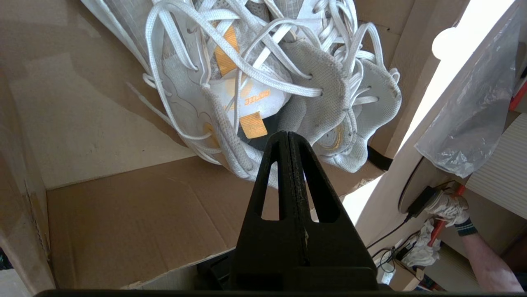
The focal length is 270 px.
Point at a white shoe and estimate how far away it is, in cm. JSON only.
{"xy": [449, 207], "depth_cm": 108.5}
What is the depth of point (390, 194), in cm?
77.7
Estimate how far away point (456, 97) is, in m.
0.673
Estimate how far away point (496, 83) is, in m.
0.765
